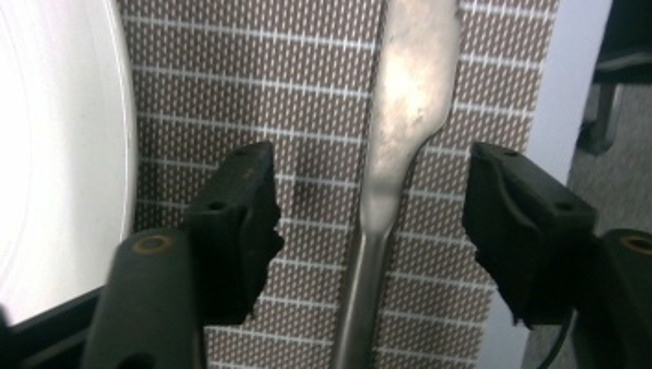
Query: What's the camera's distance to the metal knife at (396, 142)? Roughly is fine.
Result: 0.11 m
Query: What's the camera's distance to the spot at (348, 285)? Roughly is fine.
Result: 0.12 m
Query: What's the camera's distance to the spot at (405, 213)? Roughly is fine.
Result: 0.12 m
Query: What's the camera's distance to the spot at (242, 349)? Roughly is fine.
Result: 0.13 m
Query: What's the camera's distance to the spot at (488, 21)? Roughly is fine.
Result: 0.10 m
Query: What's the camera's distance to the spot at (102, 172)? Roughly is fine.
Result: 0.09 m
